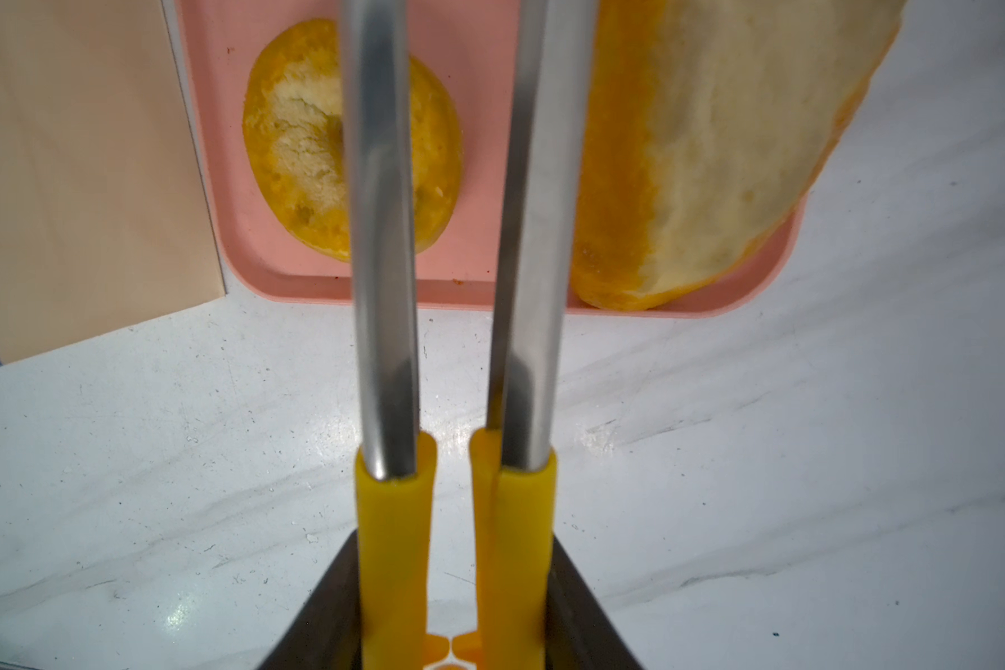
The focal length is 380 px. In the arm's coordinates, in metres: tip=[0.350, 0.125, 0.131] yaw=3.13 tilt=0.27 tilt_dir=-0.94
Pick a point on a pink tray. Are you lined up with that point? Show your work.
Pink tray: pixel (461, 31)
Going straight down, the gripper lands at: (454, 548)
Gap right in the picture ≈ -0.016 m
Gap up in the picture ≈ 0.151 m
Picture right, in the arm's axes = (cos(yaw), sin(yaw)) = (cos(3.13), sin(3.13)) = (-1.000, 0.012)
Picture up, in the arm's axes = (-sin(yaw), cos(yaw)) = (-0.012, -1.000)
Move = gap right * picture right + gap up * picture up = -0.016 * (-1.000, 0.012) + 0.151 * (-0.012, -1.000) = (0.014, -0.151) m
Goal = tip + move = (0.350, 0.125) + (0.014, -0.151) = (0.364, -0.026) m
Distance to move = sqrt(0.014^2 + (-0.151)^2) = 0.152 m
Lined up (within 0.02 m)? 0.152 >= 0.02, so no
